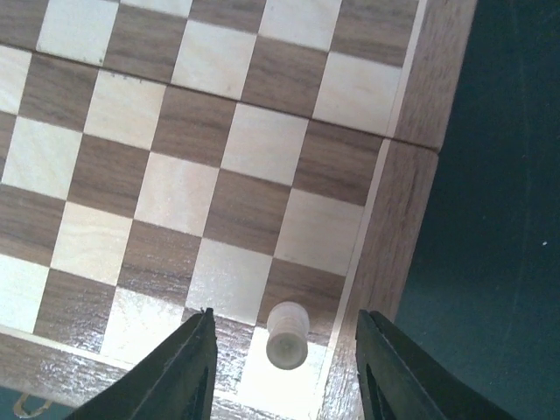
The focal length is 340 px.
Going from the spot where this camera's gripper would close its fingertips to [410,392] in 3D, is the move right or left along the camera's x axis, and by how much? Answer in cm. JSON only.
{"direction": "right", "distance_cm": 2.0}

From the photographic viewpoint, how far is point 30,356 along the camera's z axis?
14.5 cm

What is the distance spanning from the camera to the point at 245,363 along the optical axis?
141mm

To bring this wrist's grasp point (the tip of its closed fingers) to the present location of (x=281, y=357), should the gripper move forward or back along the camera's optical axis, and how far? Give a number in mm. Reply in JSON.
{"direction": "forward", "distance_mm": 18}

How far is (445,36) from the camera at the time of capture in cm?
13.8

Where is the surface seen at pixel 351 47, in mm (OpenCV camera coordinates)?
(31, -67, 140)

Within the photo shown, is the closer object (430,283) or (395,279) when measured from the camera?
(395,279)

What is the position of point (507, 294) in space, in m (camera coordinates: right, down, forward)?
(0.109, 0.039, 0.160)

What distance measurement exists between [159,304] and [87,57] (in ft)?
0.36

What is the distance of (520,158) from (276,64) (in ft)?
0.40

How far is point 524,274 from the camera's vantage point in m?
0.16

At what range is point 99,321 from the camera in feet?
0.47

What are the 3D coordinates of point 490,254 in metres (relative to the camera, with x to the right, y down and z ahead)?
(0.101, 0.020, 0.160)

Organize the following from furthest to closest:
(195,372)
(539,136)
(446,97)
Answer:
(539,136) > (446,97) > (195,372)

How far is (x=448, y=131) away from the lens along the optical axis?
162mm

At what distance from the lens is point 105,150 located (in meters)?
0.14

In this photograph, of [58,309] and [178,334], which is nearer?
[178,334]

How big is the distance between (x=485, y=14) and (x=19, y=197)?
22.9cm

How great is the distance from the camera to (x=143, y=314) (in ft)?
0.47

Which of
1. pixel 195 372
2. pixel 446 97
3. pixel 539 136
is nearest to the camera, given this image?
pixel 195 372

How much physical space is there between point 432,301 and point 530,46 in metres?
0.13

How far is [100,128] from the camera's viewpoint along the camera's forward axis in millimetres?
144

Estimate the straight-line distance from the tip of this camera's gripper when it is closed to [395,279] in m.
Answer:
0.06

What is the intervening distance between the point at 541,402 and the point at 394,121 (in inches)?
5.82

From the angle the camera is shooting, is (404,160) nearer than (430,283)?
Yes

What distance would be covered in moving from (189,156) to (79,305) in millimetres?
79

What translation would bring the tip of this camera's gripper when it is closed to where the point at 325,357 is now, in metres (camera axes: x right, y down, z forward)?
(0.017, 0.026, 0.043)
